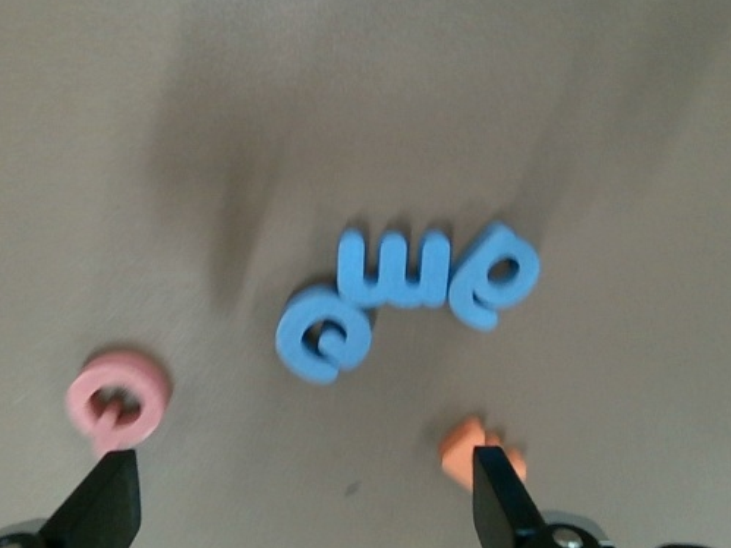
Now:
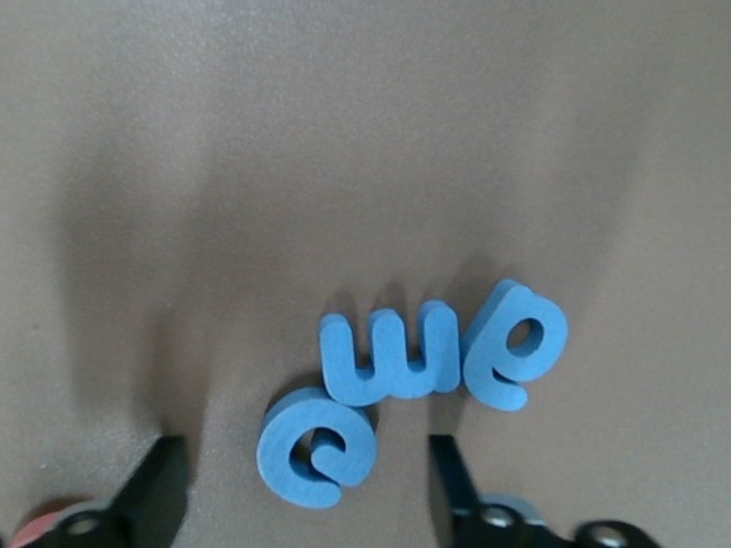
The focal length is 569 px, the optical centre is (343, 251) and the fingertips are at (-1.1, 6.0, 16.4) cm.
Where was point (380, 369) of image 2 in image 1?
[382, 280]
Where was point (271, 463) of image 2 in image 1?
[286, 342]
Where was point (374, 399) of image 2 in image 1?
[374, 303]
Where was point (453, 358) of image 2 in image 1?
[442, 280]
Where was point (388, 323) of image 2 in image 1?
[395, 245]
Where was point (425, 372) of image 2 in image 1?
[418, 289]
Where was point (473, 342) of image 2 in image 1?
[460, 269]
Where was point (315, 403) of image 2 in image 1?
[327, 299]
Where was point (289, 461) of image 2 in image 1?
[300, 342]
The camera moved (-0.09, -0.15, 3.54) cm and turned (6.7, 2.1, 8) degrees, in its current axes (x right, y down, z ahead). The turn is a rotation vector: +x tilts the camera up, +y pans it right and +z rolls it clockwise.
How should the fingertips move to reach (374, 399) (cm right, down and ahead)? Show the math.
In image 1: (374, 303)
Lens distortion: small
Corrected for the turn = (374, 303) rotated by (-6.7, -2.1, -8) degrees = (365, 367)
Shift in y = 367 − 399 = -32 px
Pixels from centre = 367 − 251 = 116 px
Depth = (focal length × move down − pixels from centre × move ahead) / shift = (569 × (-0.15) − 116 × 3.54) / (-32) = (-85.35 − 410.64) / (-32) = -495.99 / (-32) = 15.5 cm
Right of the camera = (x − centre x) × depth / focal length = (374 − 343) × 15.5 / 569 = 0.8 cm
Down from the camera = (y − centre y) × depth / focal length = (399 − 251) × 15.5 / 569 = 4.0 cm
From the fingertips = (right, down, depth) − fingertips = (0.8, 4.0, 15.5) − (-1.1, 6.0, 16.4) = (1.9, -2.0, -0.9) cm
Is that point where the fingertips would close? no
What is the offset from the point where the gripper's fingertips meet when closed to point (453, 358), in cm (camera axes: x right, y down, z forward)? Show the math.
In image 1: (442, 280)
Lens distortion: small
Corrected for the turn = (442, 280) rotated by (-6.7, -2.1, -8) degrees = (429, 334)
Shift in x = 429 − 453 = -24 px
Pixels from centre = 429 − 343 = 86 px
Depth = (focal length × move right − pixels from centre × move ahead) / shift = (569 × (-0.09) − 86 × 3.54) / (-24) = (-51.21 − 304.44) / (-24) = -355.65 / (-24) = 14.8 cm
Right of the camera = (x − centre x) × depth / focal length = (453 − 343) × 14.8 / 569 = 2.9 cm
Down from the camera = (y − centre y) × depth / focal length = (358 − 251) × 14.8 / 569 = 2.8 cm
From the fingertips = (right, down, depth) − fingertips = (2.9, 2.8, 14.8) − (-1.1, 6.0, 16.4) = (4.0, -3.2, -1.6) cm
Is that point where the fingertips would close? no
